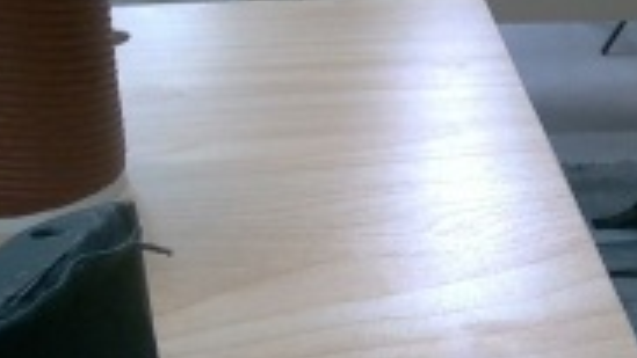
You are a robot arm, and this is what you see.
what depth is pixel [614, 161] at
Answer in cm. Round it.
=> 163 centimetres
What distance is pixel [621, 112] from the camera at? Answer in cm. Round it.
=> 186 centimetres
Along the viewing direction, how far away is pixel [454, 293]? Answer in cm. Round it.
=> 22 centimetres
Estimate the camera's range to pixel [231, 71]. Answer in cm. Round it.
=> 42 centimetres
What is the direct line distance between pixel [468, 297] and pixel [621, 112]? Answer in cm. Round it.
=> 181 centimetres
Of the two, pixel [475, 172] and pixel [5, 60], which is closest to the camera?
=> pixel [5, 60]
